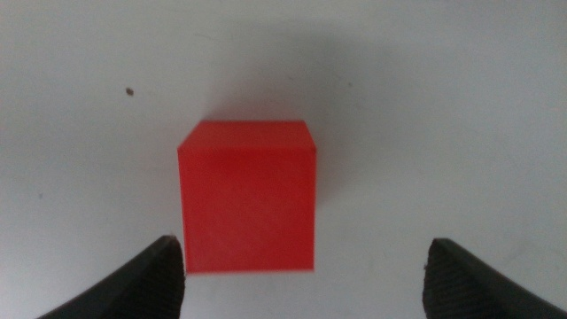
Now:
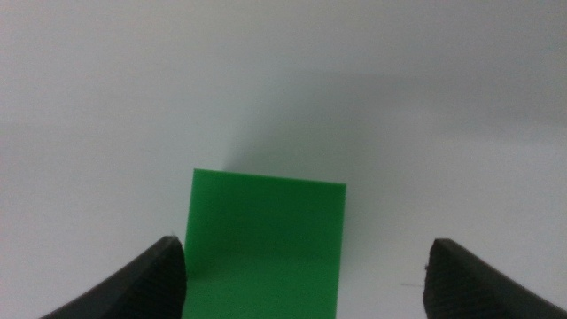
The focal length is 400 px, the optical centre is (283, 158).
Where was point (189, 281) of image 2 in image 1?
moved
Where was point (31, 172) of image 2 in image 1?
out of view
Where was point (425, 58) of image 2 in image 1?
out of view
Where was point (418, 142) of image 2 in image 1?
out of view
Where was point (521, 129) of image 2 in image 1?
out of view
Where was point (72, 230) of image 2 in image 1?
out of view
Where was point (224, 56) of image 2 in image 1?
out of view
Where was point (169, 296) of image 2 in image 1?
on the gripper
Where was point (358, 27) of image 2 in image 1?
out of view
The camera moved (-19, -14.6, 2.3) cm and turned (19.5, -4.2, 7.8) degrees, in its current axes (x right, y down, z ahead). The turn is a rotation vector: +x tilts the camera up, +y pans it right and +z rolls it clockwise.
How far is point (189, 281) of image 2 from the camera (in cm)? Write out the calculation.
Same point in image 1: it moved, so can't triangulate
Depth by eye: about 12.3 cm
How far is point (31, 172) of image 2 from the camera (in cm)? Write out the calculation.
Same point in image 1: out of view, so can't triangulate
Depth by eye: about 17.2 cm
